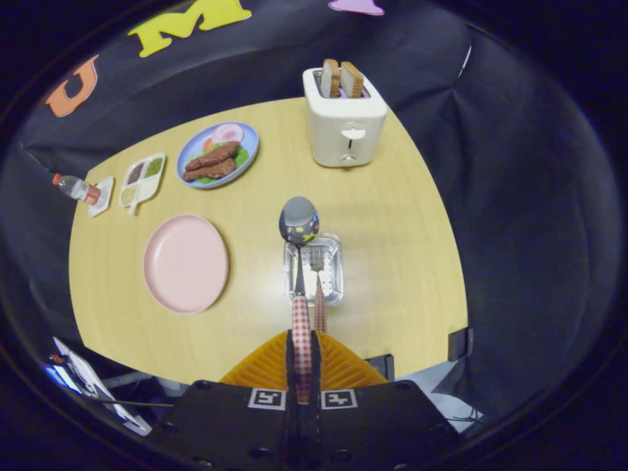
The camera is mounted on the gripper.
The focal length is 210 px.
the point at 181,297 z distance from camera (cm) = 33
far object the point at 239,111 vs the point at 425,194 = point at 239,111
camera-to-point at 388,113 distance (cm) = 49
estimated depth of the point at 366,375 (cm) = 8
farther from camera (the point at 422,128 vs the point at 469,330) = point at 422,128
real distance the point at 366,375 to the point at 469,330 (cm) = 38
